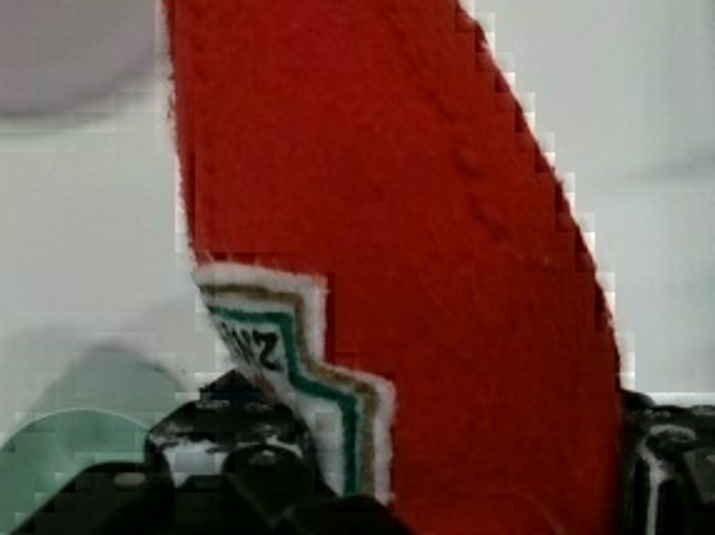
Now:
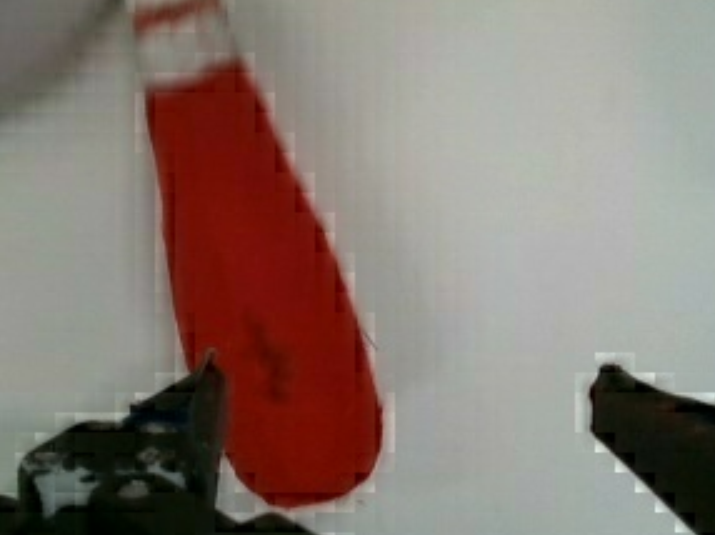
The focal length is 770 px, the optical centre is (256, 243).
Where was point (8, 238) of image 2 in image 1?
[90, 219]
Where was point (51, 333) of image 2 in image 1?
[114, 282]
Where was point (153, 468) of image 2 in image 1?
on the gripper
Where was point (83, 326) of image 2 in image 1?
[136, 278]
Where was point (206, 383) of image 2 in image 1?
on the gripper
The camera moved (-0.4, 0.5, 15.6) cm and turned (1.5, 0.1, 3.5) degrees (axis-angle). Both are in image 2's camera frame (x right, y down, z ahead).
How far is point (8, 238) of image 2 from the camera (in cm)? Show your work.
Match in image 1: (90, 219)
Lens distortion: small
With the camera's turn undone = (90, 219) rotated by (-1.5, -0.1, -3.5) degrees = (88, 249)
Parallax in x = 88 - 8 = 80 px
Pixels from centre = 88 - 256 = -168 px
Depth = (focal length * move right - pixels from centre * move ahead) / parallax = (770 * (-0.4) - (-168) * 15.6) / 80 = (-308 - (-2620.8)) / 80 = 2312.8 / 80 = 28.9 cm
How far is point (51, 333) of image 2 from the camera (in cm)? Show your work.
Match in image 1: (114, 282)
Lens distortion: small
With the camera's turn undone = (114, 282) rotated by (-1.5, -0.1, -3.5) degrees = (116, 311)
Parallax in x = 116 - 51 = 65 px
Pixels from centre = 116 - 256 = -140 px
Depth = (focal length * move right - pixels from centre * move ahead) / parallax = (770 * (-0.4) - (-140) * 15.6) / 65 = (-308 - (-2184)) / 65 = 1876 / 65 = 28.9 cm
